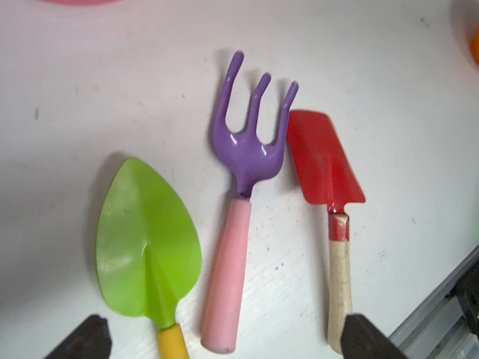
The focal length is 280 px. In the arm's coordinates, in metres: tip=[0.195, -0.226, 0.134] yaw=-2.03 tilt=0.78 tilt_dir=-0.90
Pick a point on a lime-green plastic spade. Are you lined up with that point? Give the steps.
Lime-green plastic spade: pixel (146, 241)
Spot straight below the gripper: (161, 277)
Gap right in the picture ≈ -0.011 m
Gap up in the picture ≈ 0.025 m
Picture right, in the arm's axes = (cos(yaw), sin(yaw)) = (cos(-2.03), sin(-2.03)) = (-0.443, -0.896)
Picture up, in the arm's axes = (-sin(yaw), cos(yaw)) = (0.896, -0.443)
Move = gap right × picture right + gap up × picture up = -0.011 × (-0.443, -0.896) + 0.025 × (0.896, -0.443) = (0.027, -0.001) m
Target = tip + move = (0.195, -0.226) + (0.027, -0.001) = (0.222, -0.227) m
Length of the move = √(0.027² + (-0.001)²) = 0.027 m
Lined up (within 0.02 m)? 0.027 ≥ 0.02, so no
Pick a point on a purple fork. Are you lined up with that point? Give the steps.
Purple fork: pixel (252, 160)
Spot straight below the gripper: (161, 277)
Gap right in the picture ≈ 0.074 m
Gap up in the picture ≈ 0.088 m
Picture right, in the arm's axes = (cos(yaw), sin(yaw)) = (cos(-2.03), sin(-2.03)) = (-0.443, -0.896)
Picture up, in the arm's axes = (-sin(yaw), cos(yaw)) = (0.896, -0.443)
Move = gap right × picture right + gap up × picture up = 0.074 × (-0.443, -0.896) + 0.088 × (0.896, -0.443) = (0.046, -0.105) m
Target = tip + move = (0.195, -0.226) + (0.046, -0.105) = (0.241, -0.331) m
Length of the move = √(0.046² + (-0.105)²) = 0.115 m
Lined up (within 0.02 m)? 0.115 ≥ 0.02, so no
